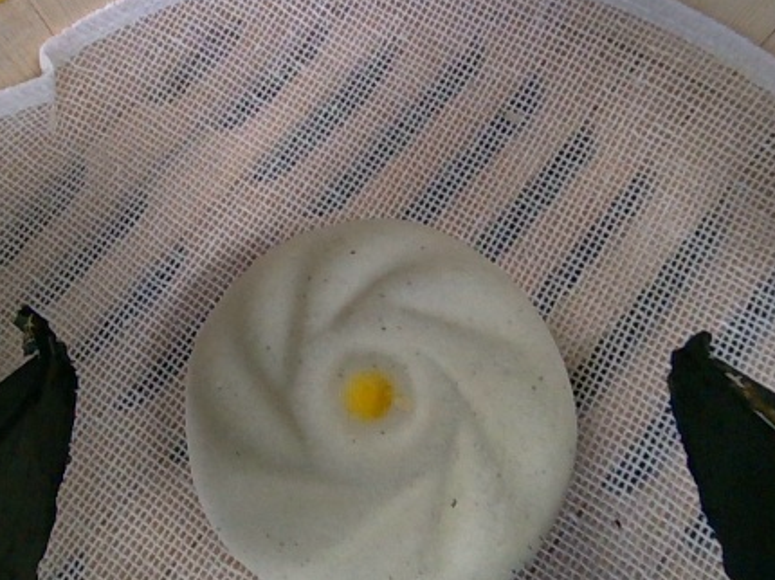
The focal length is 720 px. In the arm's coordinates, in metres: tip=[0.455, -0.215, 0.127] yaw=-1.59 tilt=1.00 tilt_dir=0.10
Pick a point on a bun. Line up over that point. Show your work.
Bun: pixel (379, 415)
Where the gripper would land: (362, 371)
Gap right in the picture ~ 0.002 m
Gap up in the picture ~ -0.008 m
Picture right, in the arm's axes = (cos(yaw), sin(yaw)) = (cos(-1.59), sin(-1.59)) = (-0.019, -1.000)
Picture up, in the arm's axes = (-sin(yaw), cos(yaw)) = (1.000, -0.019)
Move = gap right * picture right + gap up * picture up = 0.002 * (-0.019, -1.000) + (-0.008) * (1.000, -0.019) = (-0.008, -0.002) m
Target = tip + move = (0.455, -0.215) + (-0.008, -0.002) = (0.447, -0.217) m
Length of the move = sqrt((-0.008)**2 + (-0.002)**2) = 0.008 m
Lined up to begin with (within 0.02 m)? 0.008 < 0.02, so yes
